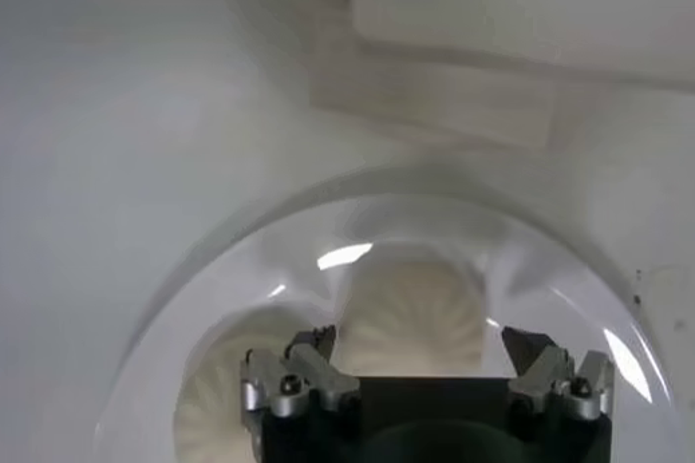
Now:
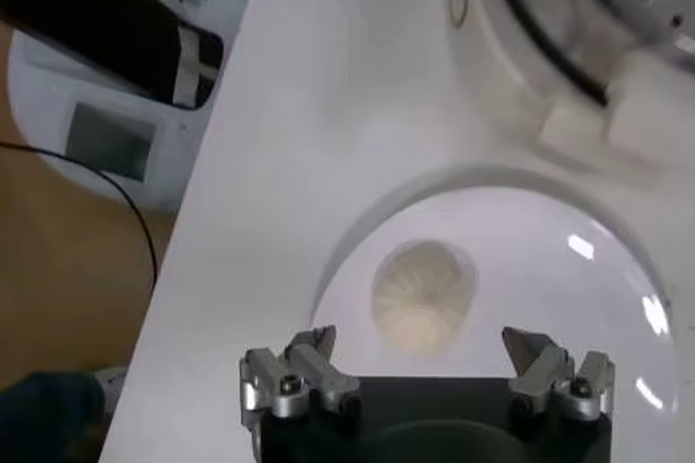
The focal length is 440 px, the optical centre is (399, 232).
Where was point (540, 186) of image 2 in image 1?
[414, 182]
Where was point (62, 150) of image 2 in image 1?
out of view
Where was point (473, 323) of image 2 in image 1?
hidden
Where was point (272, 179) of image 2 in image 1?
[4, 275]
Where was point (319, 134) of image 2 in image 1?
[67, 188]
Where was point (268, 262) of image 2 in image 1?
[20, 406]
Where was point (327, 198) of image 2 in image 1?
[98, 281]
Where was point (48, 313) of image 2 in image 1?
out of view
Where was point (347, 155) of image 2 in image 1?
[117, 209]
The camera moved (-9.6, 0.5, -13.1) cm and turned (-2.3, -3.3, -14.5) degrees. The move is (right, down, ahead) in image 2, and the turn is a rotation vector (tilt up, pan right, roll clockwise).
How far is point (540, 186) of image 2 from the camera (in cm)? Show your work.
Same point in image 1: (414, 182)
Lens distortion: small
Corrected for the turn = (414, 182) rotated by (2.3, 3.3, 14.5) degrees = (454, 173)
Shift in x = 454 - 540 = -86 px
Pixels from centre = 454 - 399 = 55 px
Depth = (focal length * move right - pixels from centre * move ahead) / shift = (440 * (-9.6) - 55 * (-13.1)) / (-86) = (-4224 - (-720.5)) / (-86) = -3503.5 / (-86) = 40.7 cm
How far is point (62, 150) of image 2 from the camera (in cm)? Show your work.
Same point in image 1: out of view, so can't triangulate
Depth: about 89.5 cm
